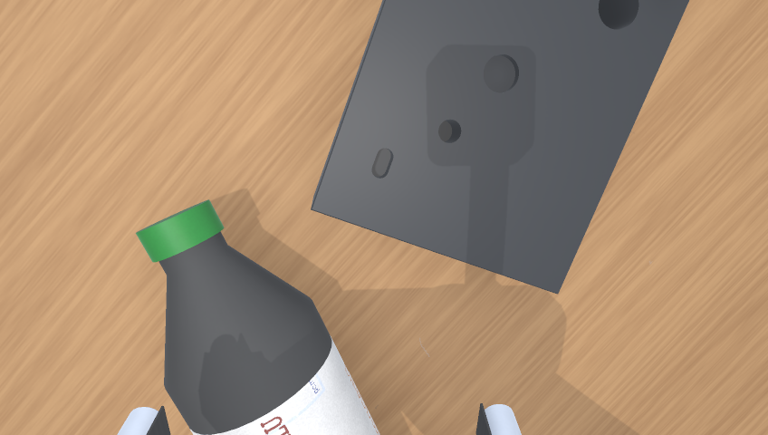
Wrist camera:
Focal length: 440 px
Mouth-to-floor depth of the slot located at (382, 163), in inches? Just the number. 0.3
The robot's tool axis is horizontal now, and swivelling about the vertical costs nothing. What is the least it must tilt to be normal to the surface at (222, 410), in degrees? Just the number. 78
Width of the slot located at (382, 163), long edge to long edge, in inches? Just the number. 0.3
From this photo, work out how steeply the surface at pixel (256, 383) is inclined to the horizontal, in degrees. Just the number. 17
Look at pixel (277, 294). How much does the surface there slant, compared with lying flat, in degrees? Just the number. 72
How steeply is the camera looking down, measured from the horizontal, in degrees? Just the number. 77
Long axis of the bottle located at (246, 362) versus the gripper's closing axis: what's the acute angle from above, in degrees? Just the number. 66
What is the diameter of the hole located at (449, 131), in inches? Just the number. 0.4
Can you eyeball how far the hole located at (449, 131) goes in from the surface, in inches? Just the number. 0.5
